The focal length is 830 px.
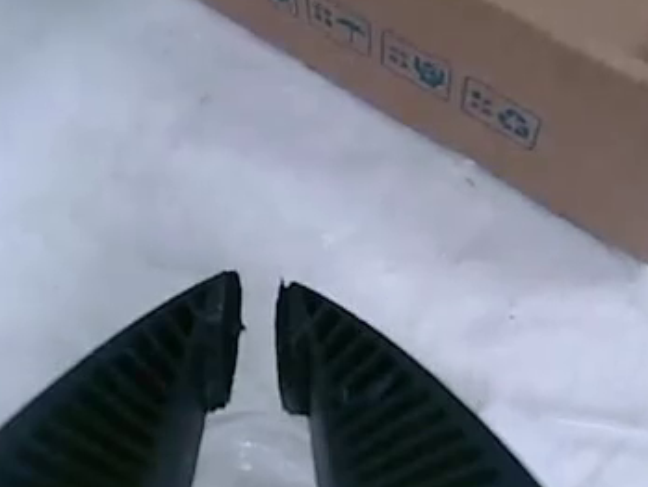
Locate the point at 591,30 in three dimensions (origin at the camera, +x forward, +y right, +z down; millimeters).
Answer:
(245, 78, -62)

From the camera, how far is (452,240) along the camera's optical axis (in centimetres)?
22.0

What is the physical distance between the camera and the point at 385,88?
0.758 ft

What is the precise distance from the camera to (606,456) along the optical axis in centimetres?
18.9

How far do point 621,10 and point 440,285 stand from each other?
4.10 inches

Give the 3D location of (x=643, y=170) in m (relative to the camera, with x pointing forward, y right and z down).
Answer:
(0.185, 0.070, -0.016)

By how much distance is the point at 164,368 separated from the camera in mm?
116

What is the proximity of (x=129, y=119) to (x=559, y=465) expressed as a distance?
0.151 metres

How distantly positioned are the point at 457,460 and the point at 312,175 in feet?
0.469

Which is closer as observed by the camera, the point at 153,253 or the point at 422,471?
the point at 422,471

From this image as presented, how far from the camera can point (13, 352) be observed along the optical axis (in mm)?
211

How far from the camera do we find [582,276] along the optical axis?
0.212 metres

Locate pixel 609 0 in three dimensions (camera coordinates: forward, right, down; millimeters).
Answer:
(251, 85, -72)

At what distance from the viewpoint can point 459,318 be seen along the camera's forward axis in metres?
0.208

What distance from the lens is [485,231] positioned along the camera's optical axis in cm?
22.1

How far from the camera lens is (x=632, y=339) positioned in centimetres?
20.1

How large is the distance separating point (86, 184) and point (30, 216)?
0.017m

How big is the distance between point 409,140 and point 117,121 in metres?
0.086

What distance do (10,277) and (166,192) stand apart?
1.85 inches

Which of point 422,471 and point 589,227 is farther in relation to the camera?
point 589,227
